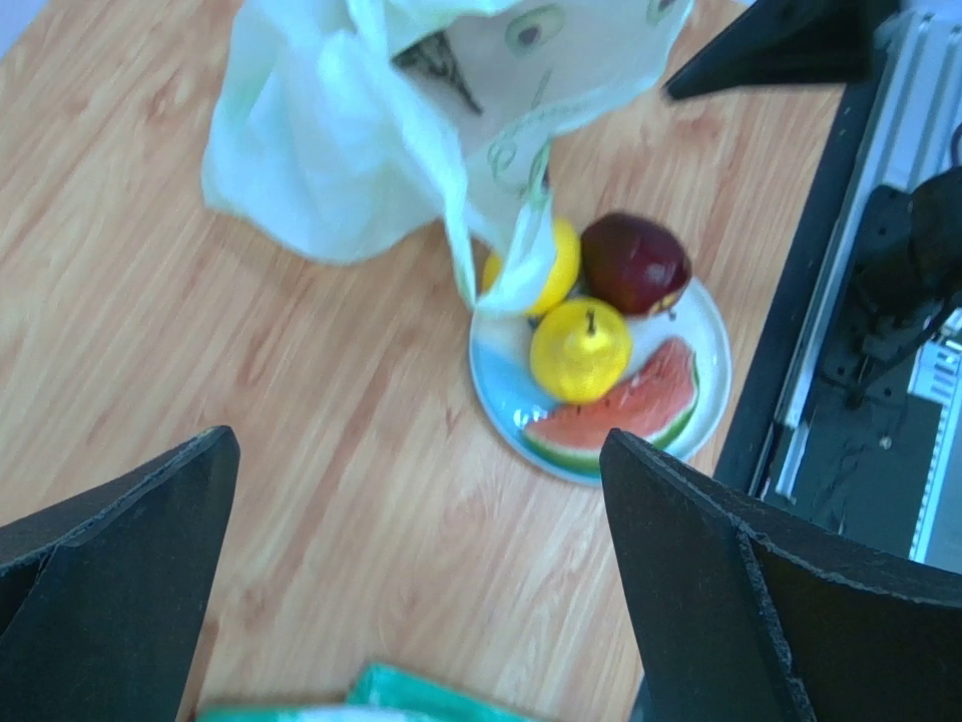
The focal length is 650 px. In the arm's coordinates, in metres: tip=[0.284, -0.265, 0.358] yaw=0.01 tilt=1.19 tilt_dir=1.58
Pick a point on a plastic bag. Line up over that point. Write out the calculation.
Plastic bag: pixel (397, 103)
Where the gripper would land: (412, 537)
Error right in the image ~ -0.013 m
Error up in the image ~ 0.211 m
Image right, in the arm's axes = (cos(yaw), sin(yaw)) = (cos(0.01), sin(0.01)) = (1.000, 0.010)
Image up, in the arm's axes = (-sin(yaw), cos(yaw)) = (-0.010, 1.000)
Move = error right * image right + error up * image up = -0.013 * (1.000, 0.010) + 0.211 * (-0.010, 1.000) = (-0.015, 0.211) m
New position = tip + move = (0.284, -0.265) + (-0.015, 0.211) = (0.269, -0.054) m
Length of the move = sqrt((-0.015)**2 + 0.211**2) = 0.212 m
Lined up before the move (within 0.02 m)? 0.212 >= 0.02, so no
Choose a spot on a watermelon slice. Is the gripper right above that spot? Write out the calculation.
Watermelon slice: pixel (646, 407)
Where the gripper would land: (412, 537)
Error right in the image ~ 0.169 m
Error up in the image ~ 0.092 m
Image right, in the arm's axes = (cos(yaw), sin(yaw)) = (cos(0.01), sin(0.01)) = (1.000, 0.010)
Image up, in the arm's axes = (-sin(yaw), cos(yaw)) = (-0.010, 1.000)
Move = error right * image right + error up * image up = 0.169 * (1.000, 0.010) + 0.092 * (-0.010, 1.000) = (0.168, 0.094) m
New position = tip + move = (0.284, -0.265) + (0.168, 0.094) = (0.452, -0.171) m
Length of the move = sqrt(0.168**2 + 0.094**2) = 0.193 m
Lined up (within 0.02 m)? 0.193 >= 0.02, so no
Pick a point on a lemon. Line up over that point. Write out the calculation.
Lemon: pixel (579, 349)
Where the gripper would land: (412, 537)
Error right in the image ~ 0.109 m
Error up in the image ~ 0.119 m
Image right, in the arm's axes = (cos(yaw), sin(yaw)) = (cos(0.01), sin(0.01)) = (1.000, 0.010)
Image up, in the arm's axes = (-sin(yaw), cos(yaw)) = (-0.010, 1.000)
Move = error right * image right + error up * image up = 0.109 * (1.000, 0.010) + 0.119 * (-0.010, 1.000) = (0.108, 0.120) m
New position = tip + move = (0.284, -0.265) + (0.108, 0.120) = (0.392, -0.145) m
Length of the move = sqrt(0.108**2 + 0.120**2) = 0.161 m
Lined up before the move (within 0.02 m)? 0.161 >= 0.02, so no
